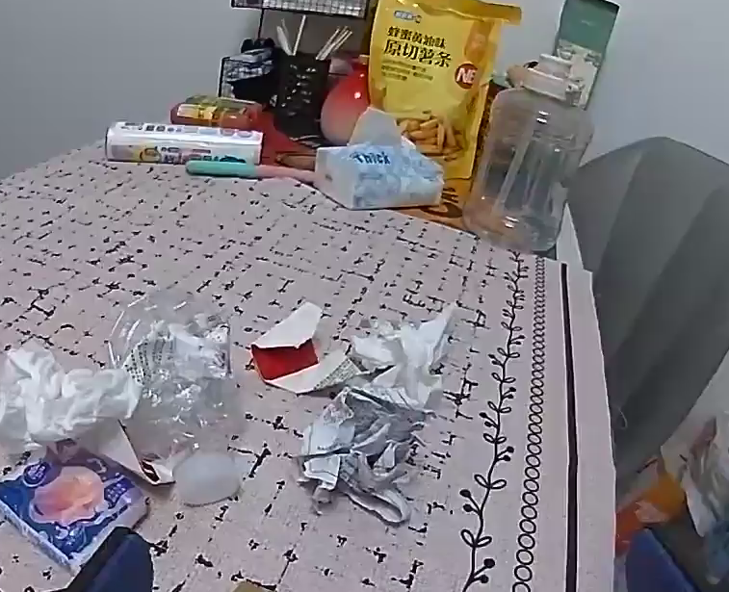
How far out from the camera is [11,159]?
4.718 ft

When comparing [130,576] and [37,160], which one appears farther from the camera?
[37,160]

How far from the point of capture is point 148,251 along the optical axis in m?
0.515

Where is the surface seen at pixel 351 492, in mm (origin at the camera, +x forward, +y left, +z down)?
(313, 8, 108)

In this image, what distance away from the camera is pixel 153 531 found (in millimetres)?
266

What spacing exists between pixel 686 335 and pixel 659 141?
0.398 meters

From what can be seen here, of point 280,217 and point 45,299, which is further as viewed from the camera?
point 280,217

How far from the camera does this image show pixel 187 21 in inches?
45.70

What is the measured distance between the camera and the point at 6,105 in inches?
53.94

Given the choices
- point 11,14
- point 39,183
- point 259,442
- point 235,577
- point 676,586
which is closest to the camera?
point 676,586

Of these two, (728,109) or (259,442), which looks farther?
(728,109)

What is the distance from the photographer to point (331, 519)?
29.7 cm

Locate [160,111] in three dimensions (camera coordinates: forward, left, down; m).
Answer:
(1.267, 0.468, -0.434)

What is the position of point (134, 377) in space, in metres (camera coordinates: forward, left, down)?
(0.282, 0.117, 0.039)

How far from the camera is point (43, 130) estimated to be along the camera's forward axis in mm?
1371

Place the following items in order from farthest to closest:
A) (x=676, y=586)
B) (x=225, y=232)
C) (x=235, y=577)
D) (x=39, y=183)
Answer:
(x=39, y=183) → (x=225, y=232) → (x=235, y=577) → (x=676, y=586)

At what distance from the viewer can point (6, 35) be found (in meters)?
1.279

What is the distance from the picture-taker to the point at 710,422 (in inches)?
45.74

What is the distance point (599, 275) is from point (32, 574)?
38.94 inches

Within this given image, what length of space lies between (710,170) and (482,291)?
603 mm

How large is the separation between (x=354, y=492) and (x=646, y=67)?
0.994 meters

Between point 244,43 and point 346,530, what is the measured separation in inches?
41.80

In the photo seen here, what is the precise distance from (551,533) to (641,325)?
70.5 centimetres
